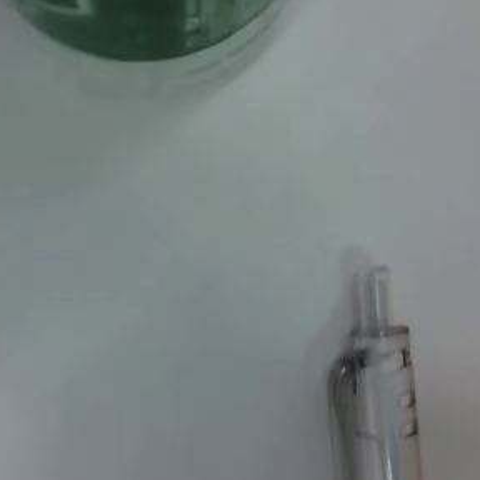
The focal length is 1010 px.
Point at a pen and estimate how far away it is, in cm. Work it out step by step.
Pixel: (370, 384)
Endpoints: (333, 431), (418, 424)
Apparent size = √((418 − 333)² + (431 − 424)²) = 85 px
Physical size ≈ 1.6 cm
Distance = focal length × physical size / apparent size = 1010 × 1.6 / 85 = 19.0 cm
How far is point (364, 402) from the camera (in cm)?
18.9
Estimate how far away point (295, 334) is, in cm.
19.2
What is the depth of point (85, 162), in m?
0.200
